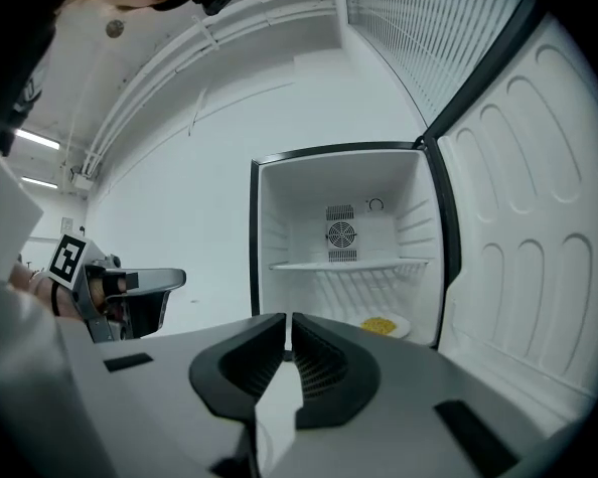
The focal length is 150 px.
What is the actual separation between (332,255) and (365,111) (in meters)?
0.759

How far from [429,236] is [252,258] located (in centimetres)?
38.3

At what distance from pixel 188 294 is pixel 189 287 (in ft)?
0.156

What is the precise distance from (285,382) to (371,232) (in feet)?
1.507

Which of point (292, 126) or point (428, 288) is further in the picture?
point (292, 126)

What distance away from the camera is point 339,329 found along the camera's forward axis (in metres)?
0.078

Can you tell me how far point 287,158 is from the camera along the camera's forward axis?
12.51 inches

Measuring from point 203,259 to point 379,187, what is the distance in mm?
890

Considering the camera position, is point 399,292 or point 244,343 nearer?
point 244,343

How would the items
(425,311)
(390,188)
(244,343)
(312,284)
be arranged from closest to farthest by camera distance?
(244,343)
(425,311)
(390,188)
(312,284)

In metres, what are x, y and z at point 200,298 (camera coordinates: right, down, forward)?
(-0.564, 0.344, 0.746)

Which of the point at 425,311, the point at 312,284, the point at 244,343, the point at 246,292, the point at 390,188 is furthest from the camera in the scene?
the point at 246,292

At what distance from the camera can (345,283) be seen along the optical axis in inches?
18.43

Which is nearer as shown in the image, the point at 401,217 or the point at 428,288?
the point at 428,288

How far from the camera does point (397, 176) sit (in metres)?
0.344

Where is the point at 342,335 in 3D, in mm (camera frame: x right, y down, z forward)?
(23, 51, 71)

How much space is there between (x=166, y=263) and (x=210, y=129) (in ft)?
3.423

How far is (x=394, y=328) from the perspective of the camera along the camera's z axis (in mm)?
298

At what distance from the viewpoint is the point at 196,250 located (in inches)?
30.91

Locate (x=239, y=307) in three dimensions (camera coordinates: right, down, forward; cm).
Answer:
(-29.5, 34.0, 68.1)

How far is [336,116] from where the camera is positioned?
0.659 m

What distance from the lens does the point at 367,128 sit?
0.606 metres

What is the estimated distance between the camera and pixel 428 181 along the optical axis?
0.252 m
